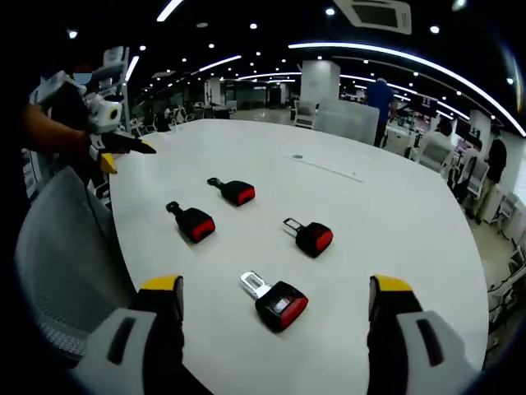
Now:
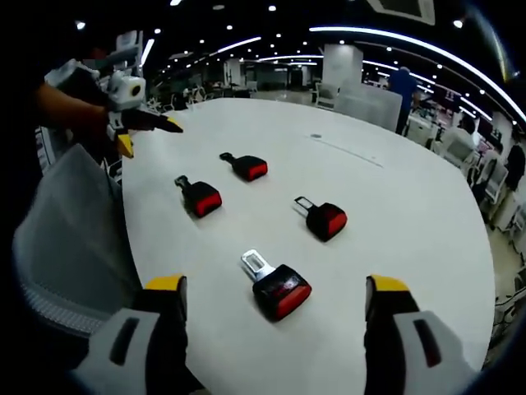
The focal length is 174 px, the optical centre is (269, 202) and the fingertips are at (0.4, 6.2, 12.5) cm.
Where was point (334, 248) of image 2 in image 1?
[323, 264]
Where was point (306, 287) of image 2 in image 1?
[303, 299]
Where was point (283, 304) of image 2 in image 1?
[284, 315]
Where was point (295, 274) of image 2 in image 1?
[292, 288]
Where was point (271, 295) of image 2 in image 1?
[273, 309]
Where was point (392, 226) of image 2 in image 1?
[376, 237]
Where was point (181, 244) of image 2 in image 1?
[180, 269]
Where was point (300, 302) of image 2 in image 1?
[299, 313]
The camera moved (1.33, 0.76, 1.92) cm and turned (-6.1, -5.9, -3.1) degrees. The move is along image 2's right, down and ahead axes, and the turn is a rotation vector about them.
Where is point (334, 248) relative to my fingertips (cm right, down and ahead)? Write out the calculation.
In image 1: (323, 264)
Lens distortion: small
With the camera's turn undone = (323, 264) rotated by (6.1, 5.9, 3.1) degrees = (338, 249)
Shift in x = 338 - 334 = 4 px, too small to triangulate
Depth: about 21.9 cm
Right of the camera: about 8.8 cm
Down from the camera: about 6.4 cm
Offset = (right, down, depth) - fingertips = (8.8, 6.4, 21.9) - (0.4, 6.2, 12.5) = (8.4, 0.2, 9.4) cm
If I closed now, would that point be between the fingertips? no
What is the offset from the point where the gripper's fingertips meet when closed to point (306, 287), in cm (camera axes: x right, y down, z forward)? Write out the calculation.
In image 1: (303, 299)
Lens distortion: too large to triangulate
Depth: about 15.5 cm
Right of the camera: about 3.7 cm
Down from the camera: about 8.5 cm
Offset = (right, down, depth) - fingertips = (3.7, 8.5, 15.5) - (0.4, 6.2, 12.5) = (3.3, 2.3, 3.0) cm
If I closed now, would that point be between the fingertips? no
